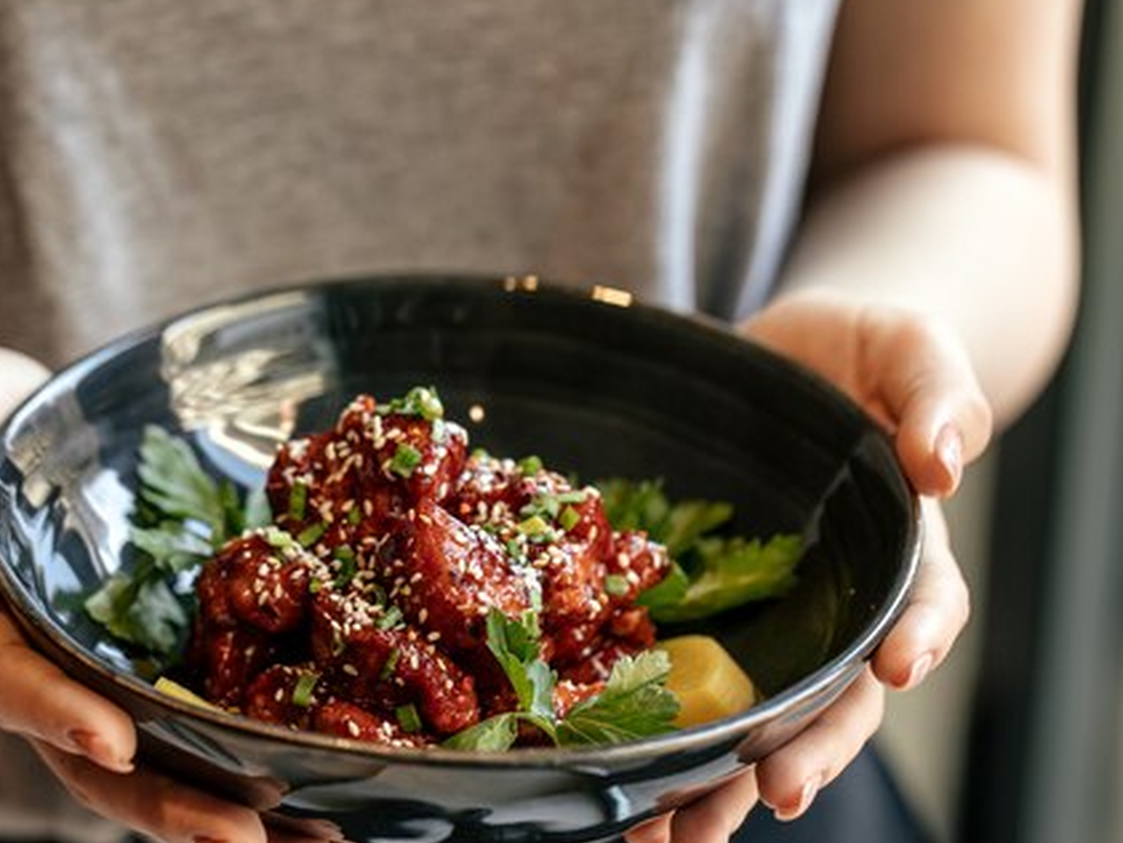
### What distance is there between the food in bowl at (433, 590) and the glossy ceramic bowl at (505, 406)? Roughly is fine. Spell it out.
one hundred sixteen millimetres

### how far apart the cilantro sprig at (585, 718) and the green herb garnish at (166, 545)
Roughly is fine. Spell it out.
one hundred thirty-one millimetres

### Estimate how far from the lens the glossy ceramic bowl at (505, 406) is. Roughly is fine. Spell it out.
eight hundred thirty-seven millimetres

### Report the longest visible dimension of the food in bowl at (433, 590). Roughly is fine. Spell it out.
one hundred fifty-six millimetres

